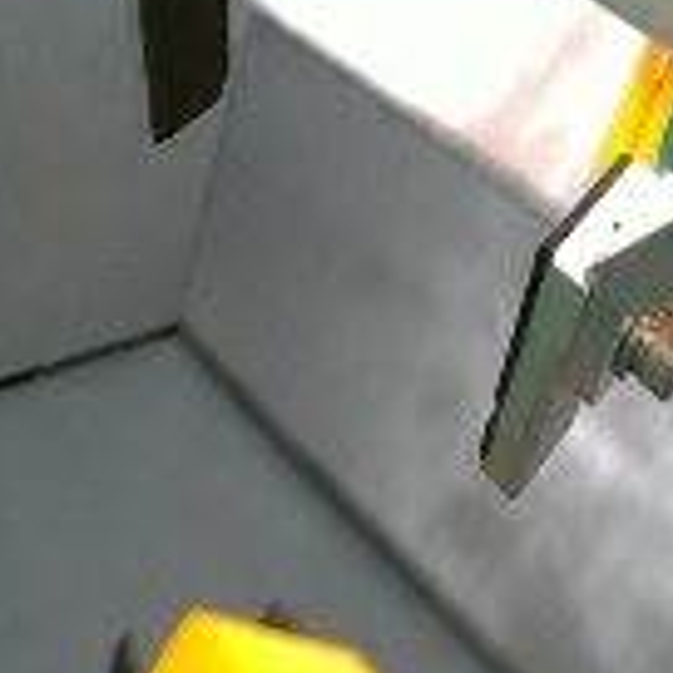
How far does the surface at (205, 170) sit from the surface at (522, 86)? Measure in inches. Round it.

~10 inches.

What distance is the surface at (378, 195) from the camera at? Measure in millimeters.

~558 millimeters.

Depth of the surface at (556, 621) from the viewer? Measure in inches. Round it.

~17 inches.

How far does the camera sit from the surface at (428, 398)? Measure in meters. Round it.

~0.50 meters.

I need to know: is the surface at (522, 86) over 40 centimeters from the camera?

Yes.

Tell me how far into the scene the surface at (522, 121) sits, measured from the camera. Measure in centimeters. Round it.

~63 centimeters.

